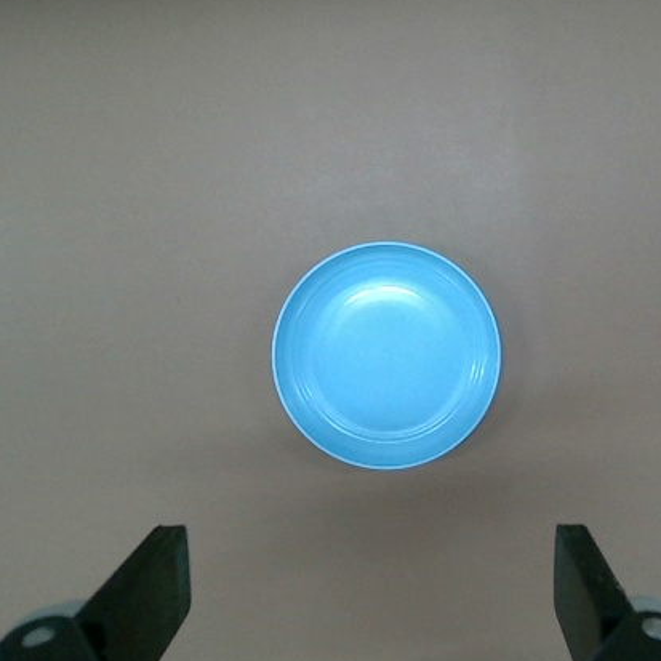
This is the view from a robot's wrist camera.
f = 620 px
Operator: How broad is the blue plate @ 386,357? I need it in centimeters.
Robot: Something like 20 cm.
